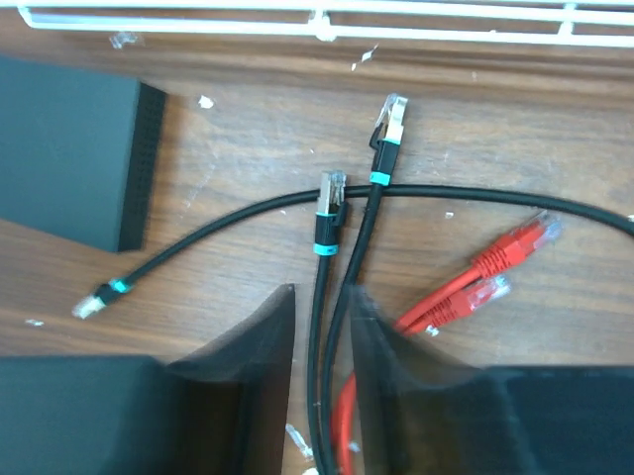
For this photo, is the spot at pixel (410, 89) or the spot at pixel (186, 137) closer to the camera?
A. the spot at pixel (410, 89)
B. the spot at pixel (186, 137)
A. the spot at pixel (410, 89)
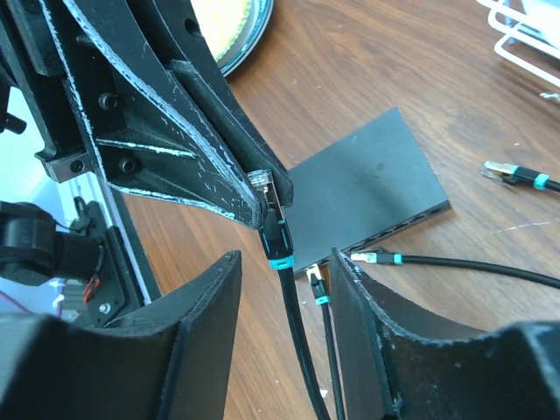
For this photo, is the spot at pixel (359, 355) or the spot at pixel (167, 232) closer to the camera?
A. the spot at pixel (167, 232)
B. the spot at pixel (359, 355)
B. the spot at pixel (359, 355)
